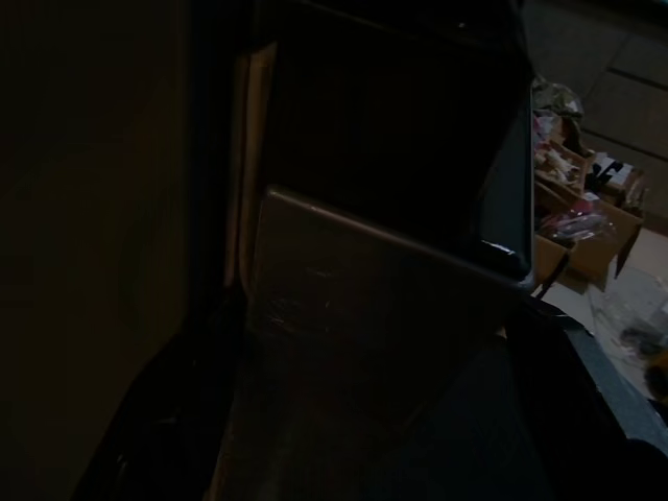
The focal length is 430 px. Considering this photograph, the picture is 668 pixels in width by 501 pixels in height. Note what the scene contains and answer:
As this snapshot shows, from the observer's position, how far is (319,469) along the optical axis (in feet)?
0.44

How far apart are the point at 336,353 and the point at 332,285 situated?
0.069ft

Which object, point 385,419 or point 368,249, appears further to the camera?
point 385,419

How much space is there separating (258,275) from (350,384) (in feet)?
0.12

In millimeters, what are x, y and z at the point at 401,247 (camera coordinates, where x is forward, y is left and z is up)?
(75, -11, 0)

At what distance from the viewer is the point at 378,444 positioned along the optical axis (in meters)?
0.12

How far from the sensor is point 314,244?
0.08m

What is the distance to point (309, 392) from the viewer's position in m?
0.11

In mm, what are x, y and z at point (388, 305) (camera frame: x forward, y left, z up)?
(84, -10, -11)

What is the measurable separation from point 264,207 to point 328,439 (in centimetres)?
7.8

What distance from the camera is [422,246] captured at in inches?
2.93

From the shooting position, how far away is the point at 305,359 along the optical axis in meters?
0.10

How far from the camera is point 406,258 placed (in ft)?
0.25

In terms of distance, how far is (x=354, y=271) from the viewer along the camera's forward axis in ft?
0.26

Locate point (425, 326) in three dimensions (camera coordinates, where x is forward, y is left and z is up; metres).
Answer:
(0.086, -0.018, -0.015)

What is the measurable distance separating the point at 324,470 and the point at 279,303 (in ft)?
0.24

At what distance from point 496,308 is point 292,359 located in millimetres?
48

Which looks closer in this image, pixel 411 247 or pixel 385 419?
pixel 411 247

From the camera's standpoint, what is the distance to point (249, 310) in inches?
3.74

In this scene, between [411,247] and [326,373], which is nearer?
[411,247]
